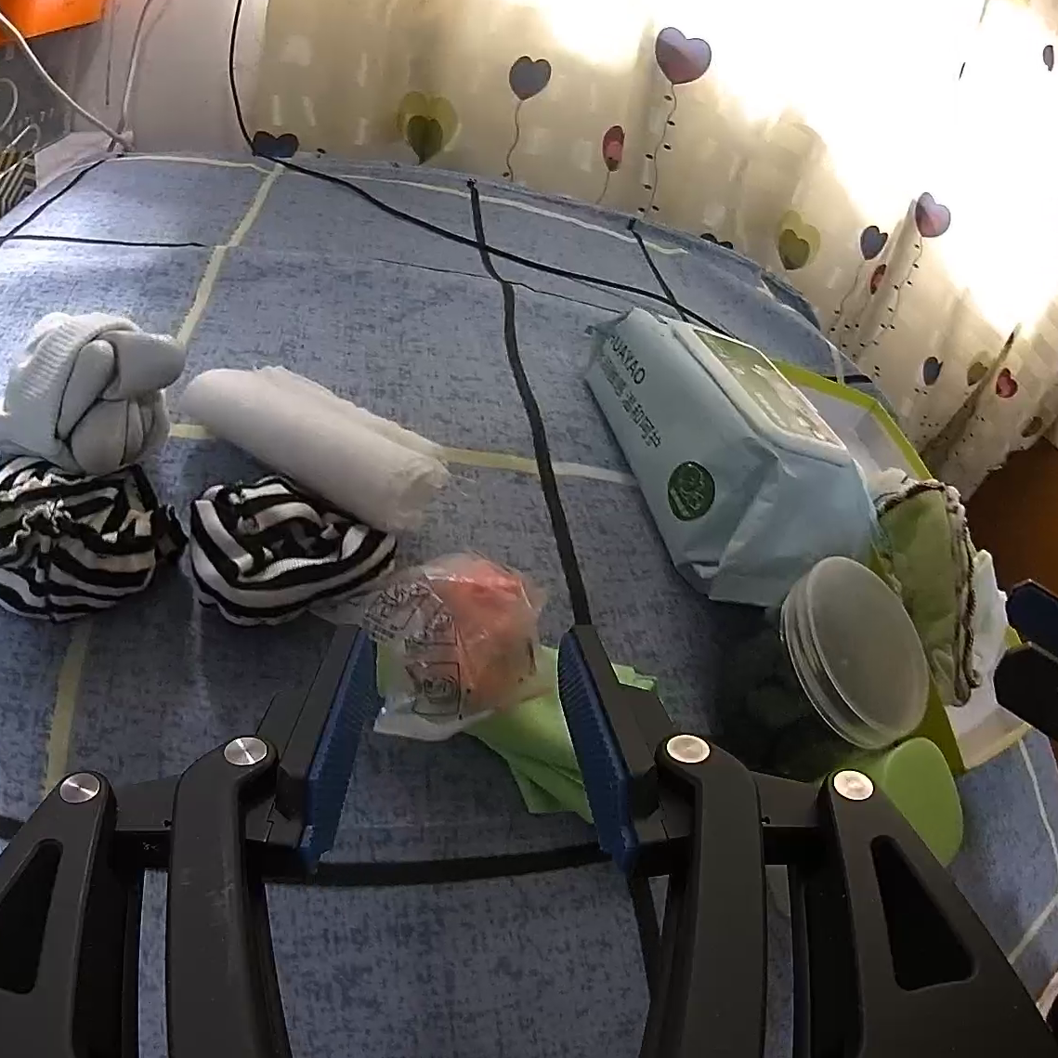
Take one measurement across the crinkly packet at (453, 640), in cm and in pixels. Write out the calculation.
Real size ~ 4.8 cm
Edge pixels: (441, 557), (467, 728)
Size in pixels = sqrt((467 - 441)**2 + (728 - 557)**2) = 173 px
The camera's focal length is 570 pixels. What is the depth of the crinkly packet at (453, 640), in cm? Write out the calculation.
Distance = focal length * real size / size in pixels = 570 * 4.8 / 173 = 15.8 cm
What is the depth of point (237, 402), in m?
0.192
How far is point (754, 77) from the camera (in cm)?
42.1
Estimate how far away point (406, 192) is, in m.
0.420
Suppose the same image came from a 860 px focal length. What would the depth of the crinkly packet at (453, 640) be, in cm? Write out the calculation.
Distance = focal length * real size / size in pixels = 860 * 4.8 / 173 = 23.9 cm
